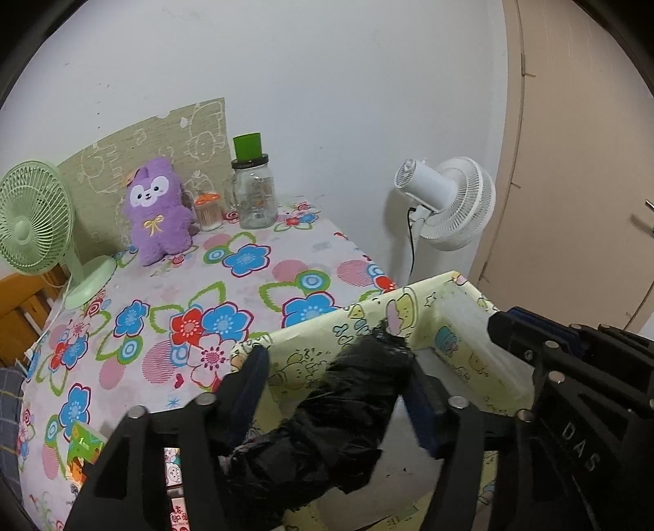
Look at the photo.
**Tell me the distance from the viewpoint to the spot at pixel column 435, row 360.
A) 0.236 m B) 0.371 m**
A)

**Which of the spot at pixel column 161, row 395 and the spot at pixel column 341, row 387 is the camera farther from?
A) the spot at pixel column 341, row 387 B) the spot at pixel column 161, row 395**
B)

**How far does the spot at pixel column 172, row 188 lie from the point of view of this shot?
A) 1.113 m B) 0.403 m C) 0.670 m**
B)

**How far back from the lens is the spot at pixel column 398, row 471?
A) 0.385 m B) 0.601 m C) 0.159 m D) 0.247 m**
C)

